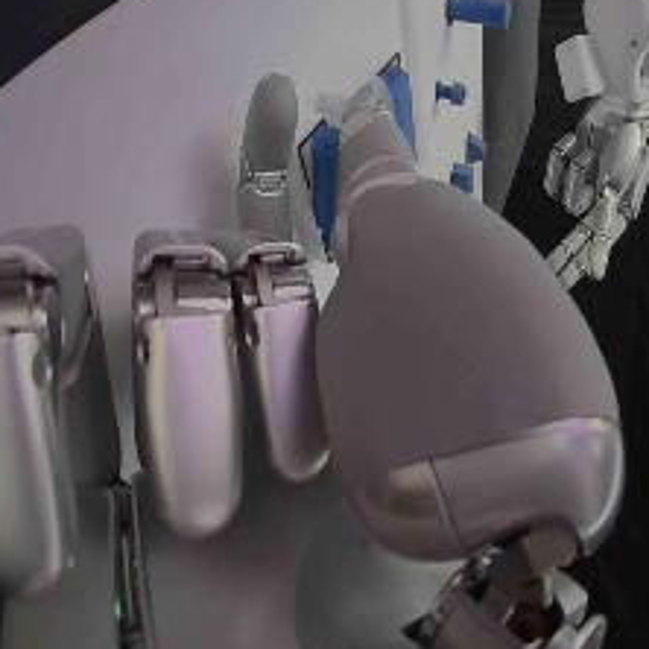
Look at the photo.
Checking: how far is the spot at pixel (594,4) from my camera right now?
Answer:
25.6 centimeters
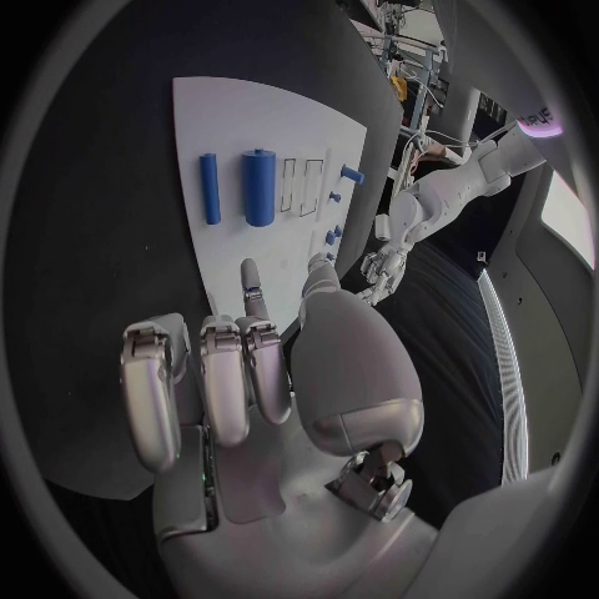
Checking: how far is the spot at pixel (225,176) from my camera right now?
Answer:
13.6 centimeters
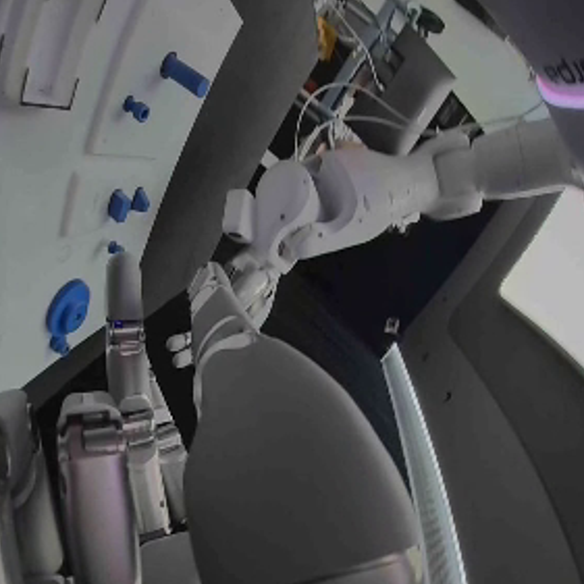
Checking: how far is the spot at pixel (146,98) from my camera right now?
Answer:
21.4 centimeters
